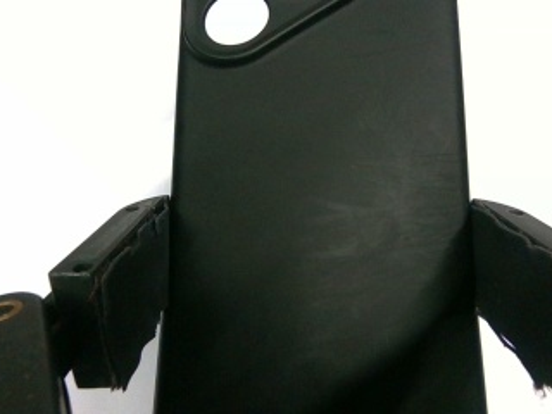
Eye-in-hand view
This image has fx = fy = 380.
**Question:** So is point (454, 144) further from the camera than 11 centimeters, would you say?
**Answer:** no

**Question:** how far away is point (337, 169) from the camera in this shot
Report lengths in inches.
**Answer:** 3.5

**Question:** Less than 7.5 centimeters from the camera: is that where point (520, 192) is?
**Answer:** no

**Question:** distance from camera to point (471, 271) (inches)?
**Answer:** 3.3

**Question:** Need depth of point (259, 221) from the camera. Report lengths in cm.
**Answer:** 8.9

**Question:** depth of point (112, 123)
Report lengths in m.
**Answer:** 0.191

